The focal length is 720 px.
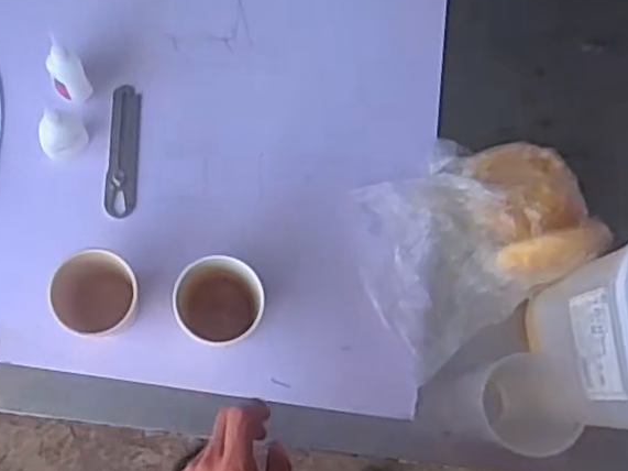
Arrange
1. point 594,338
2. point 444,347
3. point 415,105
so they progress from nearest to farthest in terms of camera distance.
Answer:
point 594,338, point 444,347, point 415,105

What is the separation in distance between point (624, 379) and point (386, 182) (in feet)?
0.812

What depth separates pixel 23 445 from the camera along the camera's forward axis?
4.292 ft

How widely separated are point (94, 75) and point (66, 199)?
13.0 cm

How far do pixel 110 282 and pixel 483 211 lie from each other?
12.30 inches

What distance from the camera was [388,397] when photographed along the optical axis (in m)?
0.669

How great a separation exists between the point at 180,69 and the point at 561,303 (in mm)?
401

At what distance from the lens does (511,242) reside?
0.635m

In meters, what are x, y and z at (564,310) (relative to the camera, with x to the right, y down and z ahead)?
(0.193, 0.061, 0.622)

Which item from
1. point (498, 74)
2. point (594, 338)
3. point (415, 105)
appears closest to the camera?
point (594, 338)

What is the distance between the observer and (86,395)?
640mm

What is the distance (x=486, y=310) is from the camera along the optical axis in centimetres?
66.2

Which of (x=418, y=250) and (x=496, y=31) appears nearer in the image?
(x=418, y=250)

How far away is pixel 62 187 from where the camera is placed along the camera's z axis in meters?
0.667

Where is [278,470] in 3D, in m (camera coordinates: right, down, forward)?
(-0.027, 0.172, 0.528)

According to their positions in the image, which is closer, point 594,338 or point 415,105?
point 594,338

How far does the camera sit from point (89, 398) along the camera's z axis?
640mm

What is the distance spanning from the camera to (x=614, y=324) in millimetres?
547

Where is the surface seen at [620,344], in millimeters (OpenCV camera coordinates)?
(203, 75, 540)

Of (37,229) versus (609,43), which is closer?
(37,229)

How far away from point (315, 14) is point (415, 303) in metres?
0.303

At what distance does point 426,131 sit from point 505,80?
0.446 ft

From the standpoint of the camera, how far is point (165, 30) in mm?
721
